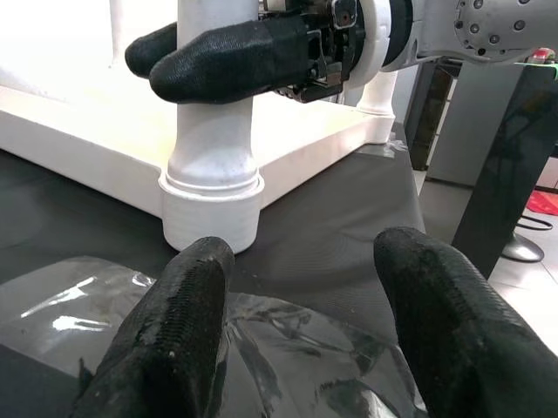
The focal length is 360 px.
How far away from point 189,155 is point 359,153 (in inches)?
12.76

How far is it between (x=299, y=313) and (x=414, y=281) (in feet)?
0.344

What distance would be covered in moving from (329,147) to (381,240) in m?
0.277

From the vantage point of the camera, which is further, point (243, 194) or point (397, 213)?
point (397, 213)

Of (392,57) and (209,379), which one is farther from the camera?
(392,57)

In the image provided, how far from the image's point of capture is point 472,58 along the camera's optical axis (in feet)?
0.672

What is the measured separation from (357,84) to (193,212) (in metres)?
0.110

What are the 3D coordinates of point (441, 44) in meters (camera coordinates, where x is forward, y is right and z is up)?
(0.204, 0.093, 0.096)

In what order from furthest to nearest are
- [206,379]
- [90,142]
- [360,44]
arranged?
[90,142] > [360,44] > [206,379]

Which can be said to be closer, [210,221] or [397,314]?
[397,314]

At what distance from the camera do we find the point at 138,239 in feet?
0.694

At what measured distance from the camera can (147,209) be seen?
9.11 inches

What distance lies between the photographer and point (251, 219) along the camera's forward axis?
0.207m

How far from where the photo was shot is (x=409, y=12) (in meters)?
0.189

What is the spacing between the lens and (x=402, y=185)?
0.367 meters

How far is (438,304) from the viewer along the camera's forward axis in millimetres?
67

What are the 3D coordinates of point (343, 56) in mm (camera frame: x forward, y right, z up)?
(169, 30, 73)

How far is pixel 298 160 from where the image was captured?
301mm

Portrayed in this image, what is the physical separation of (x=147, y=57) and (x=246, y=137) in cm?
6.6

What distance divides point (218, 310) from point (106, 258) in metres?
0.135

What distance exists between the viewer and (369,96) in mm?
487

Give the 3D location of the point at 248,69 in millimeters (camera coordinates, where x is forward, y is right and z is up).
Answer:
(142, -12, 56)

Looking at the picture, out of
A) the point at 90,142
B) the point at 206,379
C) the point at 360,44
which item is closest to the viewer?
the point at 206,379
